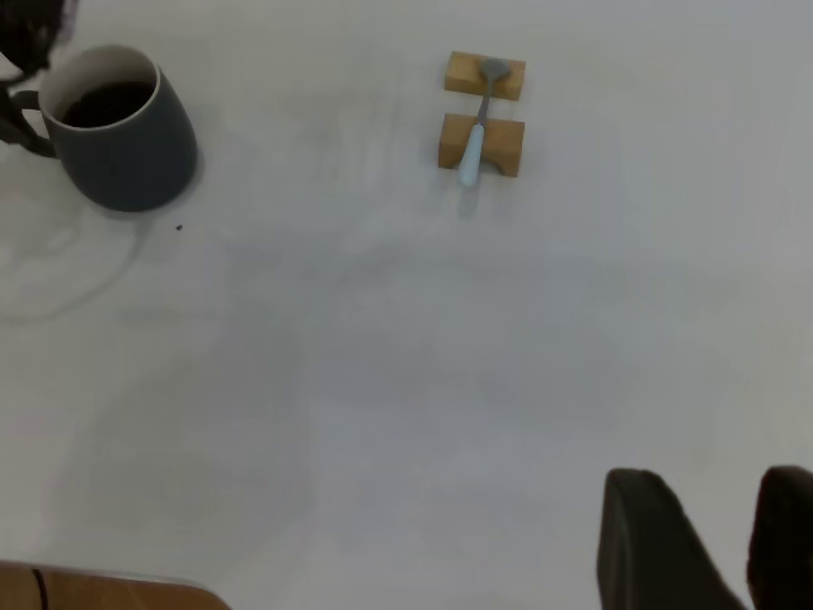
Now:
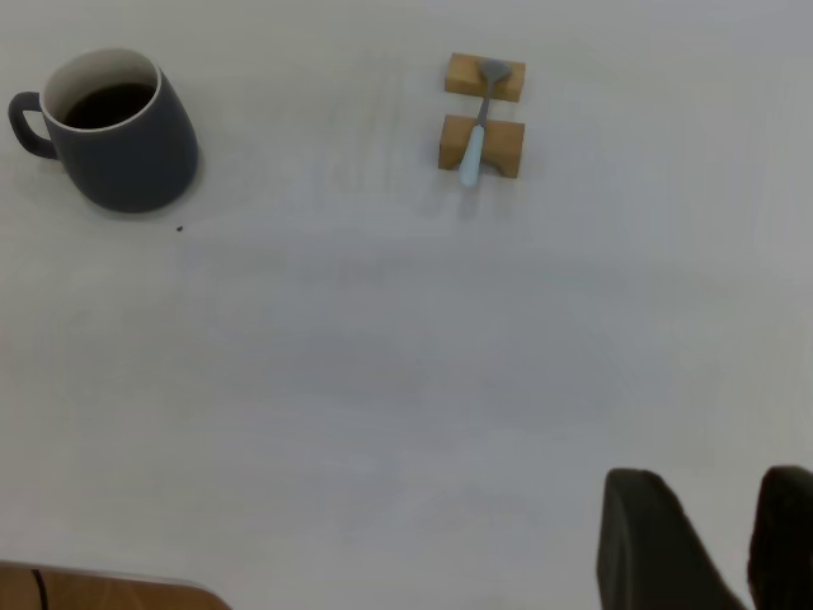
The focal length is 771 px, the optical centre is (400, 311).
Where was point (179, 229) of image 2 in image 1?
[178, 228]
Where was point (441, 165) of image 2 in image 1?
[440, 164]
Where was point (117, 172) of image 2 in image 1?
[116, 171]
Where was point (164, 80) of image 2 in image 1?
[163, 79]
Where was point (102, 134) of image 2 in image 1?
[100, 132]
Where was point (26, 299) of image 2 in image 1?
[24, 298]
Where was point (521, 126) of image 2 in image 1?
[521, 124]
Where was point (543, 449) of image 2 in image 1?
[542, 448]
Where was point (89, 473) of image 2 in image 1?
[87, 472]
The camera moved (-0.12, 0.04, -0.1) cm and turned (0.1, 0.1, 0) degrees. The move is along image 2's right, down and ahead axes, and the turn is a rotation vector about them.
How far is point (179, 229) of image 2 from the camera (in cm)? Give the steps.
Same point in image 1: (178, 228)
Lens distortion: small
With the camera's turn undone = (178, 228) rotated by (-0.1, -0.1, 0) degrees = (177, 229)
Shift in x = 177 - 179 = -2 px, too small to triangulate
Depth by eye ~ 55.9 cm
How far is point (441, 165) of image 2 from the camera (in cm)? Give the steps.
Same point in image 1: (440, 164)
Lens distortion: small
With the camera's turn undone = (440, 164) rotated by (-0.1, -0.1, 0) degrees = (439, 165)
Shift in x = 439 - 441 = -2 px, too small to triangulate
Depth by eye ~ 58.7 cm
